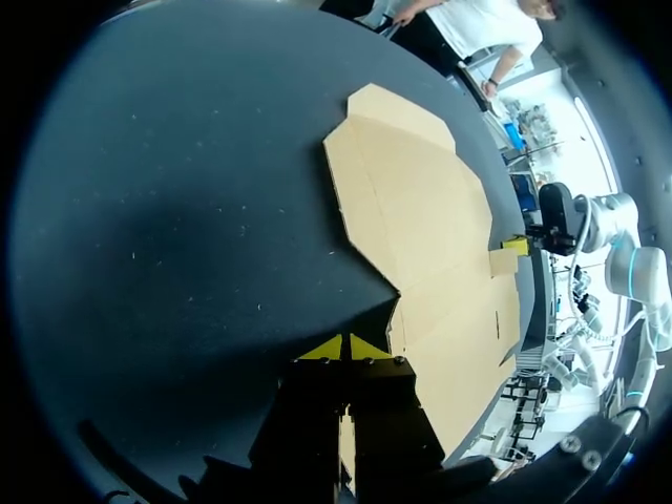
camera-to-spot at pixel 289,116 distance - 12.0cm
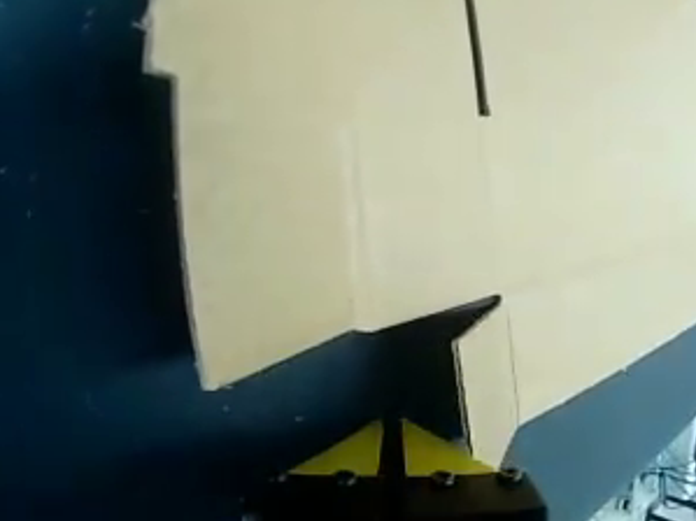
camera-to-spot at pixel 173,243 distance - 8.6cm
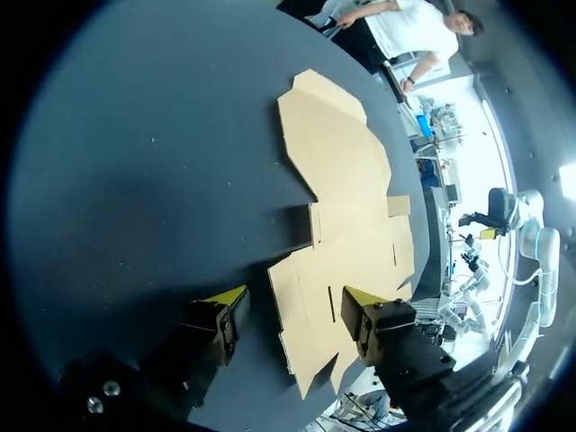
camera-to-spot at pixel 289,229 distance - 16.1cm
